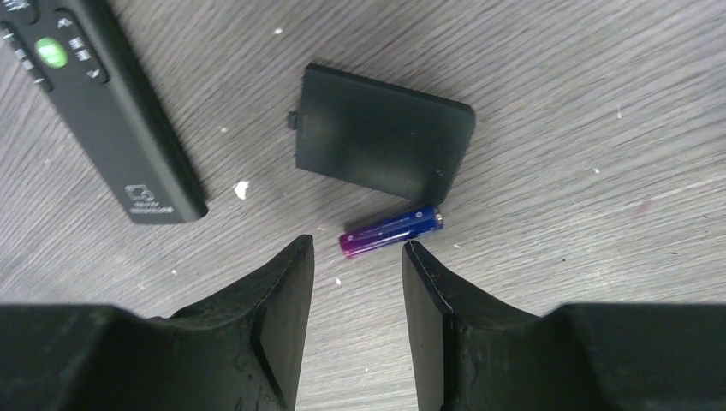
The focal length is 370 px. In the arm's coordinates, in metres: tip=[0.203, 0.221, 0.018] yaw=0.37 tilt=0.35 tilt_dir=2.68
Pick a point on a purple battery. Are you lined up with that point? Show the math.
Purple battery: at (399, 229)
Spot straight below the gripper: (358, 246)
Offset right in the picture ≈ 0.016 m
Offset up in the picture ≈ 0.011 m
Picture right, in the arm's axes = (cos(yaw), sin(yaw)) = (cos(0.37), sin(0.37)) = (0.932, 0.362)
Picture up, in the arm's axes = (-sin(yaw), cos(yaw)) = (-0.362, 0.932)
Move = offset right * picture right + offset up * picture up = 0.016 * (0.932, 0.362) + 0.011 * (-0.362, 0.932) = (0.011, 0.016) m
Goal = tip + move = (0.203, 0.221) + (0.011, 0.016) = (0.214, 0.237) m
Length of the move = sqrt(0.011^2 + 0.016^2) = 0.019 m
Lined up (within 0.02 m)? 0.019 < 0.02, so yes
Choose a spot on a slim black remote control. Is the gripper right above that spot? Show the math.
Slim black remote control: at (64, 36)
Spot straight below the gripper: (358, 246)
Offset right in the picture ≈ -0.092 m
Offset up in the picture ≈ 0.076 m
Picture right, in the arm's axes = (cos(yaw), sin(yaw)) = (cos(0.37), sin(0.37)) = (0.932, 0.362)
Picture up, in the arm's axes = (-sin(yaw), cos(yaw)) = (-0.362, 0.932)
Move = offset right * picture right + offset up * picture up = -0.092 * (0.932, 0.362) + 0.076 * (-0.362, 0.932) = (-0.113, 0.038) m
Goal = tip + move = (0.203, 0.221) + (-0.113, 0.038) = (0.090, 0.259) m
Length of the move = sqrt((-0.113)^2 + 0.038^2) = 0.119 m
Lined up (within 0.02 m)? 0.119 >= 0.02, so no
